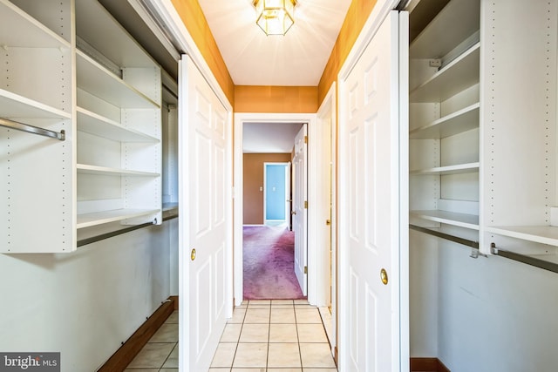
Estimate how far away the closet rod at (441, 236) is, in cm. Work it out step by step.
Edges: (409, 225), (479, 246)
Physical size ≈ 32.7 cm
Size in pixels = √((479 − 409)² + (246 − 225)²) = 73 px
Focal length ≈ 240 px
Distance from the camera = focal length × physical size / size in pixels = 240 × 32.7 / 73 = 107.5 cm
